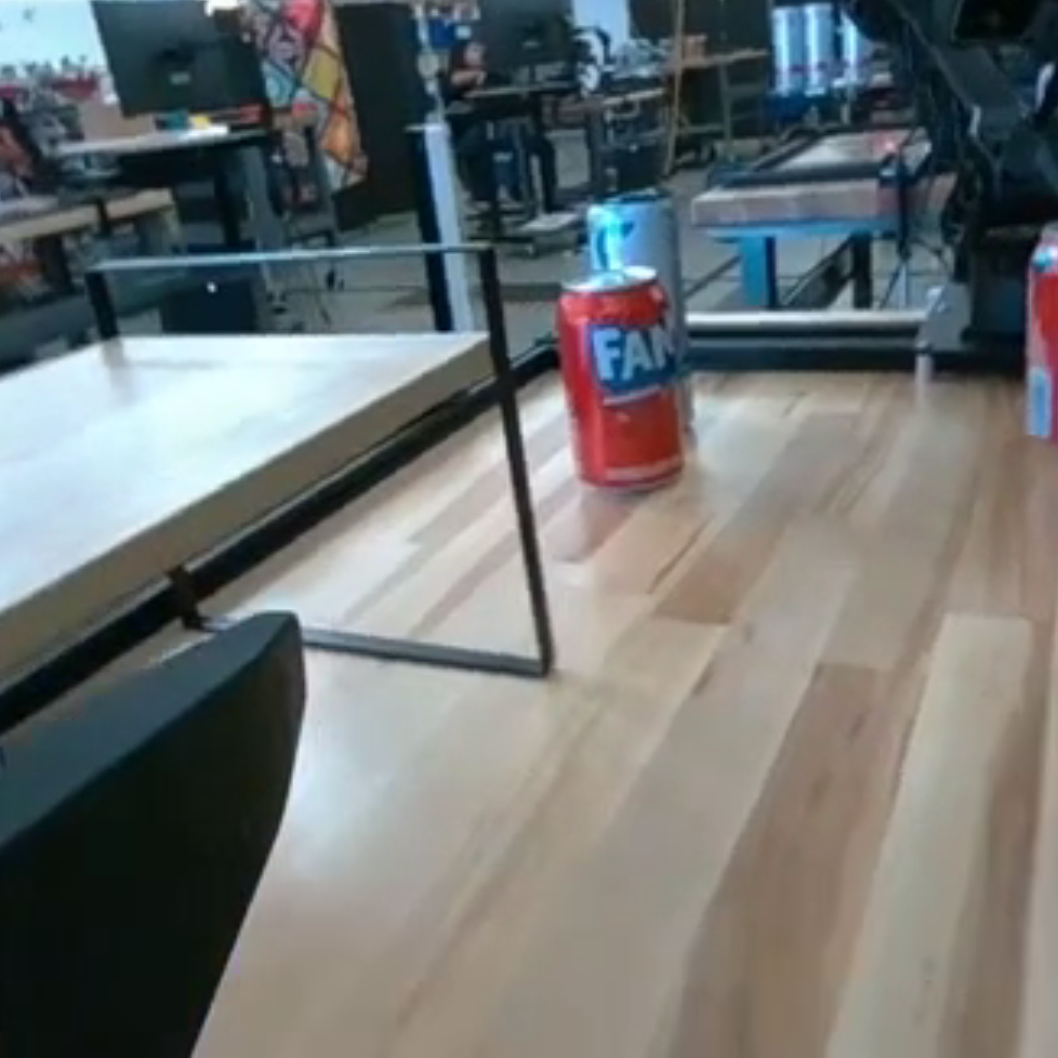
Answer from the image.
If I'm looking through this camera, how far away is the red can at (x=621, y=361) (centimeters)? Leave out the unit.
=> 58.3
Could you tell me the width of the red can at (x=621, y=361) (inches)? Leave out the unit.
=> 2.6
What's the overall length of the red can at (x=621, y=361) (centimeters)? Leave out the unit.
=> 12.4
